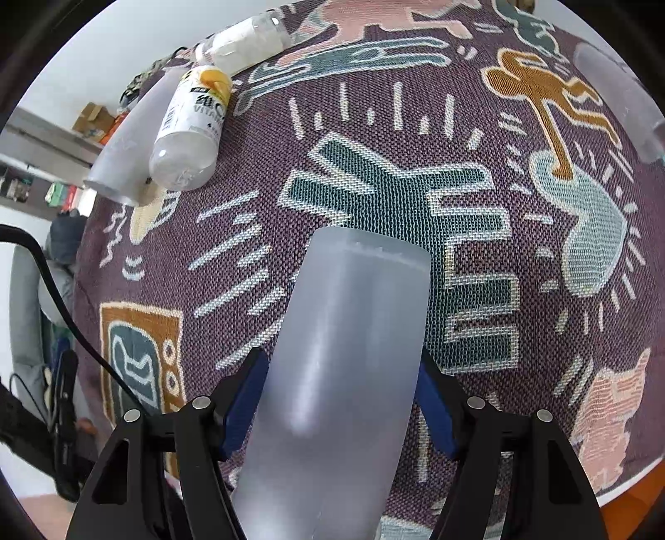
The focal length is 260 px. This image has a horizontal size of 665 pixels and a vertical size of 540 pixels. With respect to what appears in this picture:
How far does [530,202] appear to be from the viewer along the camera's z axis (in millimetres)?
132

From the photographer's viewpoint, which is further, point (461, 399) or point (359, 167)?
point (359, 167)

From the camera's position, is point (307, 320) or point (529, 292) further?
point (529, 292)

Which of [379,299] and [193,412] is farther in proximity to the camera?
[379,299]

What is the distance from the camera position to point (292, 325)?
0.107 metres

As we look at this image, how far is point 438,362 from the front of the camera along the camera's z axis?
138 millimetres

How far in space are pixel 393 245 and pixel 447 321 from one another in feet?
0.207

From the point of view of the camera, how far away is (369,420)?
0.289 ft

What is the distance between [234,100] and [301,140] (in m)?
0.126

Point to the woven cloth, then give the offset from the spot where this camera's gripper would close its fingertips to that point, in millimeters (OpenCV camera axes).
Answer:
(478, 256), offset (85, -54, 10)

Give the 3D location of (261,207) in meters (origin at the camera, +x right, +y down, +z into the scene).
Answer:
(-0.056, -0.058, 0.180)

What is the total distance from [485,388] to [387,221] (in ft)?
0.397

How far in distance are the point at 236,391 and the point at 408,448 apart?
12.0 centimetres

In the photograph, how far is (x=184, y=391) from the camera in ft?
0.587

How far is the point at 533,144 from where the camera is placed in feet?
0.436

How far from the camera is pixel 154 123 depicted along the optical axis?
19.3cm

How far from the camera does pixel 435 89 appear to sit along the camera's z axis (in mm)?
158

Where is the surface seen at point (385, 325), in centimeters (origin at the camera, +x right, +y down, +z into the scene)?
(1.9, 1.5, 9.9)
